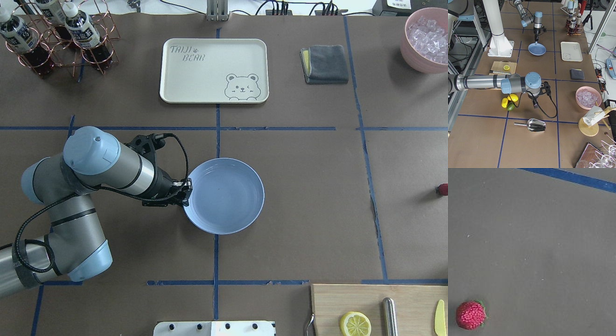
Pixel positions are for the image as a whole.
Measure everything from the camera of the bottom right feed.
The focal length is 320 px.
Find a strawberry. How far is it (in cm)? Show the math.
Position in the image: (470, 314)
Edges: (456, 315), (486, 315)
Apparent size = 486 - 456 = 30 px
Real size ≈ 3.3 cm
Distance from the camera = focal length * real size / apparent size = 320 * 3.3 / 30 = 35.2 cm
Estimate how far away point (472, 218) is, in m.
0.375
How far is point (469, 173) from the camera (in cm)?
37.8
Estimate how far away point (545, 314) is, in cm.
35.6
